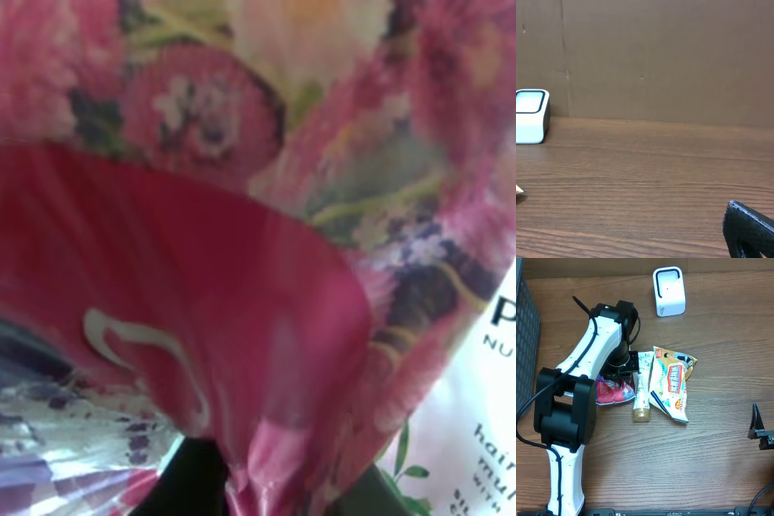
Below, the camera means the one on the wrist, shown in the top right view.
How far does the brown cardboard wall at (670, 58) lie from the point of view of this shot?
Depth: 574mm.
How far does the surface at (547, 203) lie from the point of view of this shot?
Depth: 333mm.
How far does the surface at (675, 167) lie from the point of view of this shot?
Depth: 452mm.
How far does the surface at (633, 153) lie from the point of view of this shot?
Depth: 483mm.
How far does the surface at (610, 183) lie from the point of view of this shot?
Depth: 390mm.
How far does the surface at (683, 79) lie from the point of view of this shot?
Depth: 598mm.
